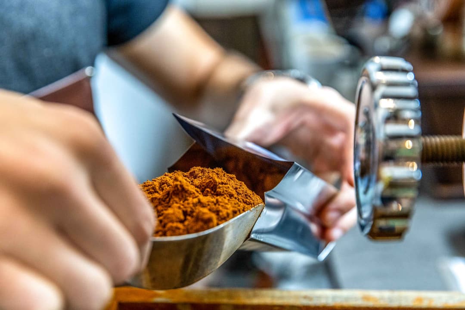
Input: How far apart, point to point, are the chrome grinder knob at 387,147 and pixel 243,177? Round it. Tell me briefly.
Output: They're about 0.09 meters apart.
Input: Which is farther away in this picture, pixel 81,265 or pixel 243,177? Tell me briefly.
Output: Pixel 243,177, it's more distant.
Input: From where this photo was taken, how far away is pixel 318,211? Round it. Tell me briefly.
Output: It's roughly 0.50 meters from the lens.
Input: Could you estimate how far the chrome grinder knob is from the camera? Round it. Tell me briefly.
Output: Roughly 0.37 meters from the viewpoint.
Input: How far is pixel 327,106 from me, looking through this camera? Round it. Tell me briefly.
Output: Pixel 327,106 sits about 0.55 meters away.
